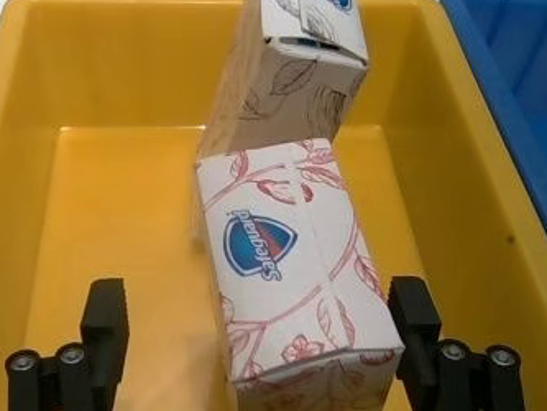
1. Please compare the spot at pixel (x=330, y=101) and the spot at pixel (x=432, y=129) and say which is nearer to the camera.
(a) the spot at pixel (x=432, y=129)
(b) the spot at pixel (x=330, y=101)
(b)
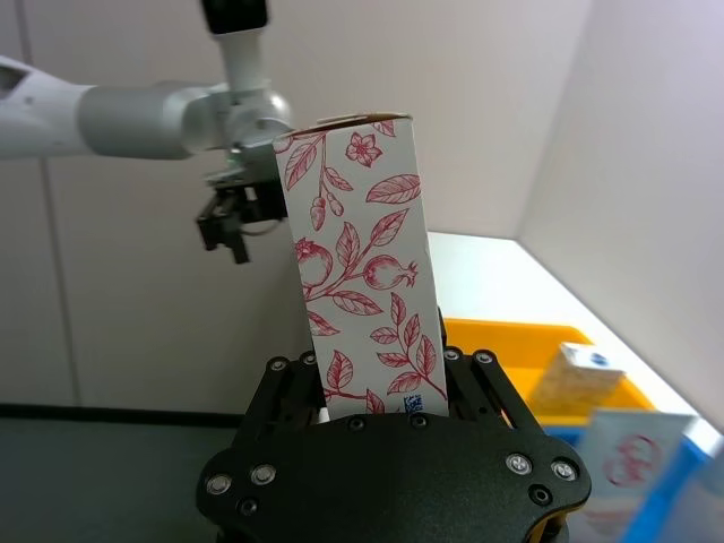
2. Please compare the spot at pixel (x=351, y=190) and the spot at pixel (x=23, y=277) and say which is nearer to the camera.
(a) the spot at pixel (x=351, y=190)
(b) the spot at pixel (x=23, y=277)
(a)
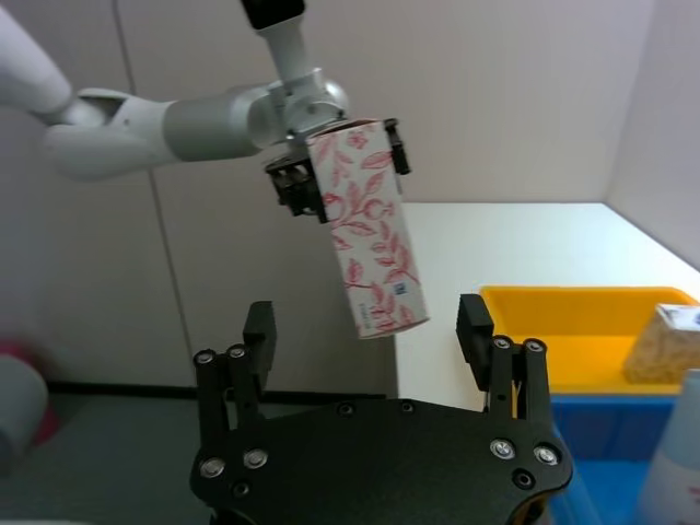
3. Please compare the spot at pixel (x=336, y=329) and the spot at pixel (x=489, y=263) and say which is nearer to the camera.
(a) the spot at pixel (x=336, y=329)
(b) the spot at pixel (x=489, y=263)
(b)
